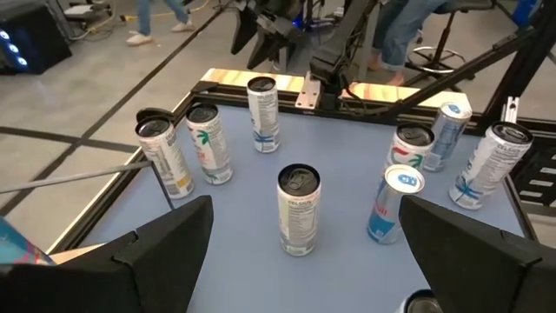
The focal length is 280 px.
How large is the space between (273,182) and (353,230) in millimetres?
180

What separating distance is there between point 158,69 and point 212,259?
2.759 metres

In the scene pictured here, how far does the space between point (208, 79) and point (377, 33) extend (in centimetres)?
161.8

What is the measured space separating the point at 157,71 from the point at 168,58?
303 millimetres

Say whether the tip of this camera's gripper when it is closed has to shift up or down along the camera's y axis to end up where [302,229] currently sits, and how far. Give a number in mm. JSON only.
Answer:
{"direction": "down", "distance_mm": 78}

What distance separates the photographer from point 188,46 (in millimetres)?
3178

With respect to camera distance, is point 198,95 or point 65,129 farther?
point 65,129

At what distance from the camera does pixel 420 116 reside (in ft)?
2.178

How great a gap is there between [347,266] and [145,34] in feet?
11.911

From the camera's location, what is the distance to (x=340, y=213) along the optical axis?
1.672 feet

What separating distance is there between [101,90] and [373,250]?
279.1 cm

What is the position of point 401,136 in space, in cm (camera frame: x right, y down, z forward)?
(17.7, -3.3, 41.2)

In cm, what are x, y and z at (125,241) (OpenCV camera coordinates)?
(-3.8, 2.0, 6.9)

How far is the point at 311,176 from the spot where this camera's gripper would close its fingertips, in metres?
0.259

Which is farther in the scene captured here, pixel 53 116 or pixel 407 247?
pixel 53 116

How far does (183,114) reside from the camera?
0.727m

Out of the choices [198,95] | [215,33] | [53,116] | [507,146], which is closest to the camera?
[507,146]

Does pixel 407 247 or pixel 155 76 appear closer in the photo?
pixel 407 247

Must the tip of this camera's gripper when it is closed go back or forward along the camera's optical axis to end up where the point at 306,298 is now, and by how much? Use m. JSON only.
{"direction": "forward", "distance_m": 0.291}

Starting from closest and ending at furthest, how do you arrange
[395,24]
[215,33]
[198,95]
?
1. [198,95]
2. [395,24]
3. [215,33]

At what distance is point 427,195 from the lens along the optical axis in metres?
0.521

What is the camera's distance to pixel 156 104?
229.2 cm

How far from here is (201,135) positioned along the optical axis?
0.463 meters

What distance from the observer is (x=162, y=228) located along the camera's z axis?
0.076 meters

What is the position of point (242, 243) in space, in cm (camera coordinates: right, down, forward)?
(-6.3, 13.9, 46.5)

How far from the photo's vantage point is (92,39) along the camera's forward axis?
3356 millimetres

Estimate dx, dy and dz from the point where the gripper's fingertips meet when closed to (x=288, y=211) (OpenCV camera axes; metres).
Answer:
(0.000, 0.048, 0.255)
